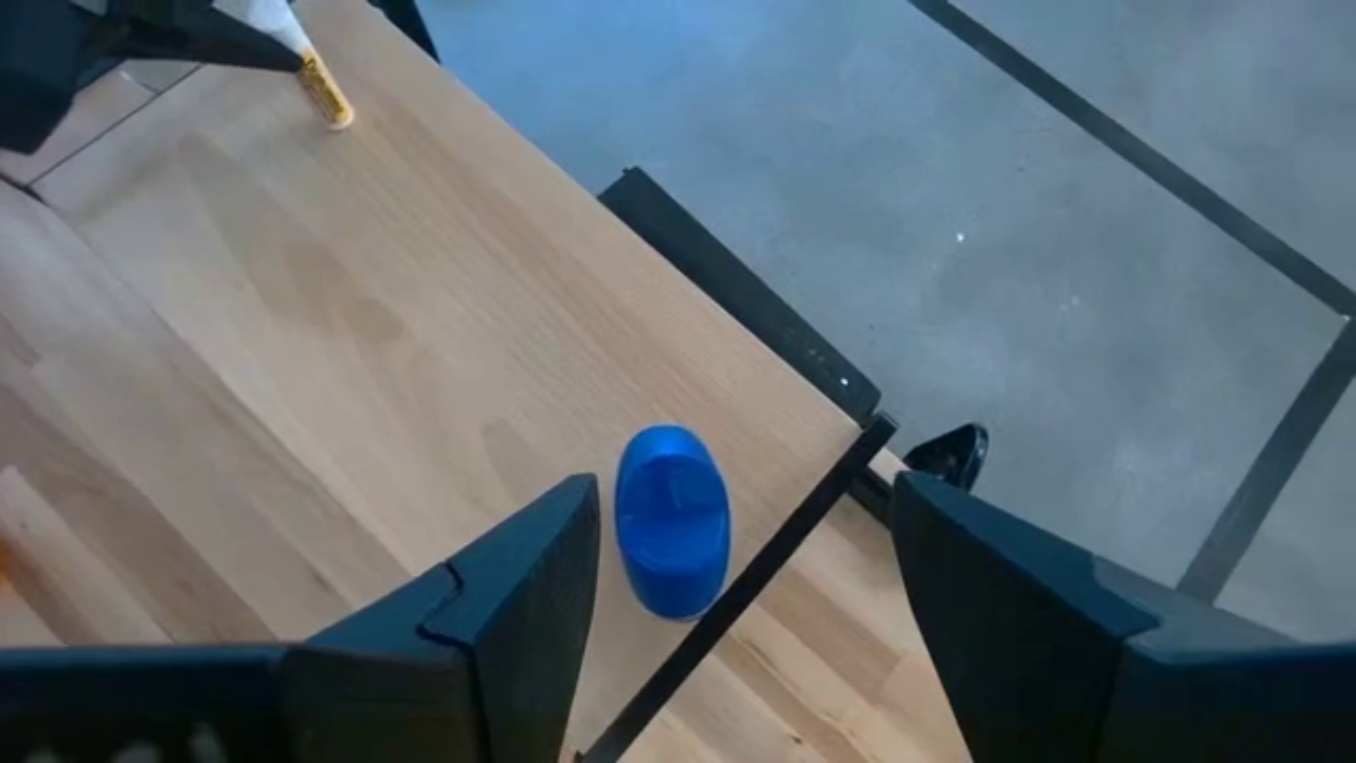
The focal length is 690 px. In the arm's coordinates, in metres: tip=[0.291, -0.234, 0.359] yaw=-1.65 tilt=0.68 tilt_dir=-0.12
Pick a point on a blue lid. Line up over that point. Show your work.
Blue lid: pixel (676, 520)
Spot straight below the gripper: (708, 558)
Error right in the picture ≈ -0.011 m
Error up in the picture ≈ 0.012 m
Picture right, in the arm's axes = (cos(yaw), sin(yaw)) = (cos(-1.65), sin(-1.65)) = (-0.079, -0.997)
Picture up, in the arm's axes = (-sin(yaw), cos(yaw)) = (0.997, -0.079)
Move = error right × picture right + error up × picture up = -0.011 × (-0.079, -0.997) + 0.012 × (0.997, -0.079) = (0.013, 0.010) m
New position = tip + move = (0.291, -0.234) + (0.013, 0.010) = (0.304, -0.224) m
Length of the move = √(0.013² + 0.010²) = 0.016 m
Lined up to begin with (within 0.02 m)? 0.016 < 0.02, so yes
